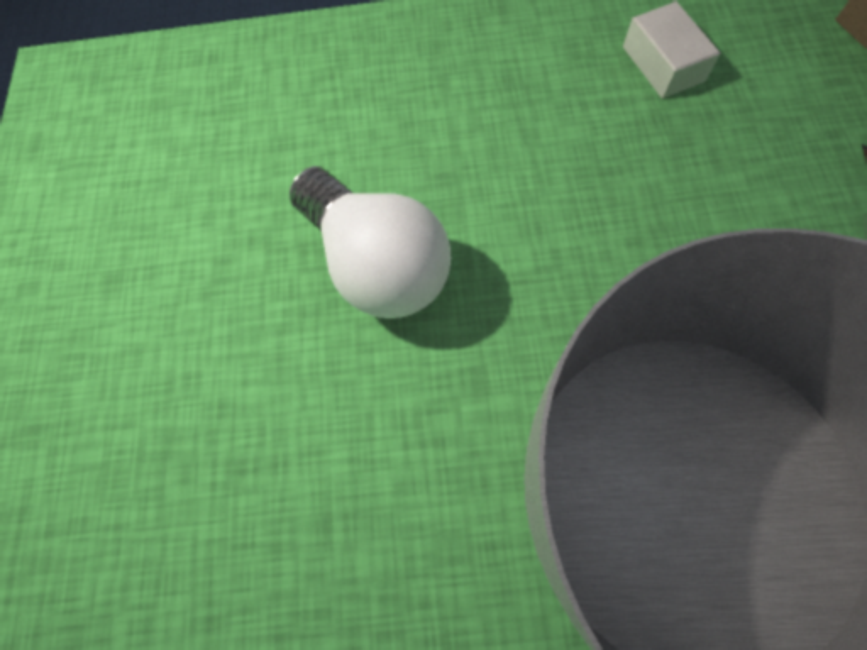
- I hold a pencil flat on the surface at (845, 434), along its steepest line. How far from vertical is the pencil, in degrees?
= 9
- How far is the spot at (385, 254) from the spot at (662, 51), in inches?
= 8.1
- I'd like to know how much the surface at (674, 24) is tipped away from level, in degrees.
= 0
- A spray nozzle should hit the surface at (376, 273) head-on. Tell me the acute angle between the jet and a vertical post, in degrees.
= 42
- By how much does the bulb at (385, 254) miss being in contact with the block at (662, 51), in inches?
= 6.4
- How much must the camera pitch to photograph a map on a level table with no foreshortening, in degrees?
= 20
